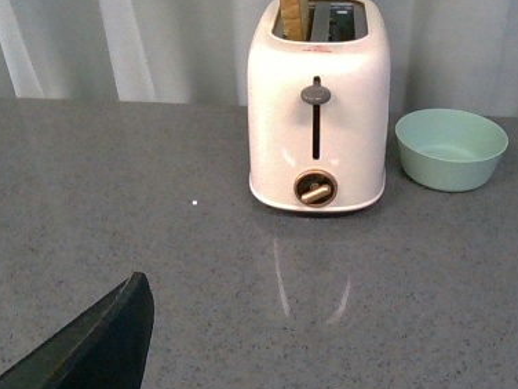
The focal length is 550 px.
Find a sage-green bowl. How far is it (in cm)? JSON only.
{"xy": [445, 141], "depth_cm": 65.2}
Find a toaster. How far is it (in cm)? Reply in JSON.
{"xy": [316, 90], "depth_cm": 43.7}
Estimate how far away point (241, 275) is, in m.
0.465
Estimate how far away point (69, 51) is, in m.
0.743
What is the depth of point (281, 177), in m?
0.501
